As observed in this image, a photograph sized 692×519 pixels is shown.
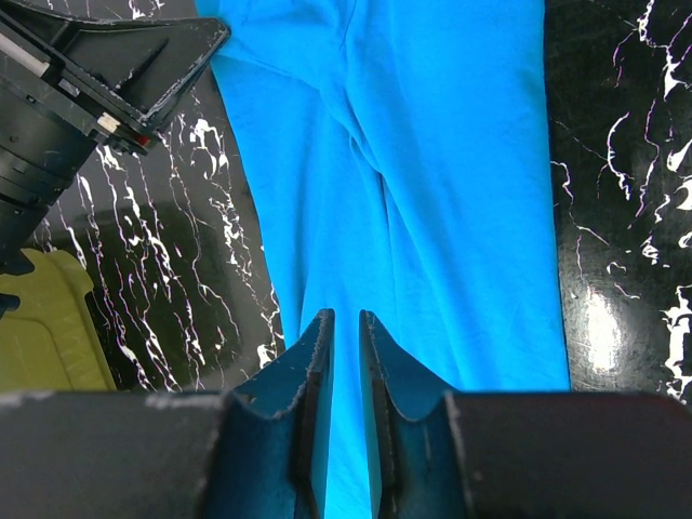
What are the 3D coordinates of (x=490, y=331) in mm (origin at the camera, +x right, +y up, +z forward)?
(85, -41, 255)

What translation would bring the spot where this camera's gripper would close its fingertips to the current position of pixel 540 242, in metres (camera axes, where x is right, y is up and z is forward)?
(0.103, 0.031, 0.076)

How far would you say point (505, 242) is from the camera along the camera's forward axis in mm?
235

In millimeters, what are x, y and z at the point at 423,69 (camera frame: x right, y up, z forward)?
(38, 102, 221)

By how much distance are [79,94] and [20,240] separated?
0.309ft

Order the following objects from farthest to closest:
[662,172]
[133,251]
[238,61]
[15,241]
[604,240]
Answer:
1. [133,251]
2. [238,61]
3. [15,241]
4. [604,240]
5. [662,172]

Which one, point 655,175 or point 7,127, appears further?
point 7,127

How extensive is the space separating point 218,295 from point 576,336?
282 millimetres

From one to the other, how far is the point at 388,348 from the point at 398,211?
0.532ft

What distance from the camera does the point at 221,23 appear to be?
10.06 inches

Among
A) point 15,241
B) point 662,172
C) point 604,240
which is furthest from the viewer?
point 15,241

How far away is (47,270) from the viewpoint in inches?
17.34

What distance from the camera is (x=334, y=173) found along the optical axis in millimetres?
268

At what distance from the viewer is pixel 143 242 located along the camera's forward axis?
1.331 feet

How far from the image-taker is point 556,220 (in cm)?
22.4

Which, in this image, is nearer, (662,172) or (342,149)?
(662,172)

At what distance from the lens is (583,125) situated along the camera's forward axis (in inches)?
8.09

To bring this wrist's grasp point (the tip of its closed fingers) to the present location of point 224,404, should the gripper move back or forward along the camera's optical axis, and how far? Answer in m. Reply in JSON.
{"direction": "back", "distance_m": 0.113}

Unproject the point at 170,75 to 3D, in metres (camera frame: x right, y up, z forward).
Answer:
(-0.106, 0.111, 0.246)

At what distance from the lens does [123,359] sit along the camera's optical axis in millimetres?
495

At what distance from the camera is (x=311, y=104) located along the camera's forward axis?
261 mm

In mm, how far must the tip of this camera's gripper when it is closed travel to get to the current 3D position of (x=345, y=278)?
142

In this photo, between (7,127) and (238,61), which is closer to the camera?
(7,127)

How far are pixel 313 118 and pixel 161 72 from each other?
9.1 centimetres

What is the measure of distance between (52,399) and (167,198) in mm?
368

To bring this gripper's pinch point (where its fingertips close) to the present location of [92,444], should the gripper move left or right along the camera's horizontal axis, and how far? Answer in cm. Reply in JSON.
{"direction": "left", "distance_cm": 1.8}

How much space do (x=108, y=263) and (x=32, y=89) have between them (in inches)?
10.51
